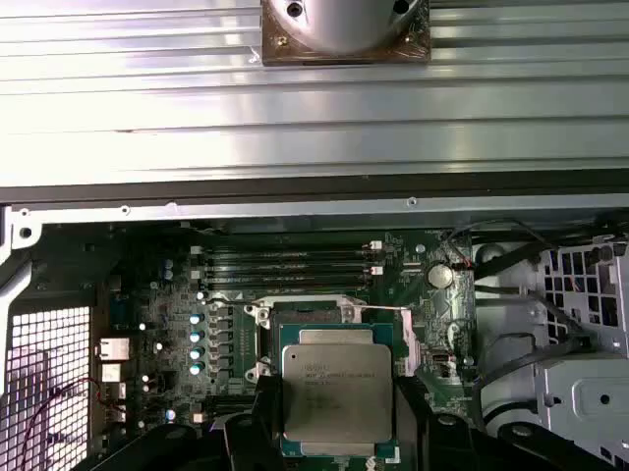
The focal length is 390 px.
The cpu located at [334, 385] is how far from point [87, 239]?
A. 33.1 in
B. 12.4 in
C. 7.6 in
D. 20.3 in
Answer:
C
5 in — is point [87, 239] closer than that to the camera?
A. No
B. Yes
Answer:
A
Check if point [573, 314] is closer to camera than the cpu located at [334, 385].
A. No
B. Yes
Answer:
A
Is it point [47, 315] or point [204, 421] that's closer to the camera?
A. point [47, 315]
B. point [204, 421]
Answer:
A
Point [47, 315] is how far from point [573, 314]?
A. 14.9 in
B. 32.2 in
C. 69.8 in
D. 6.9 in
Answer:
A
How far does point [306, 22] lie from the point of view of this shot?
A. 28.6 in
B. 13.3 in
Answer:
B
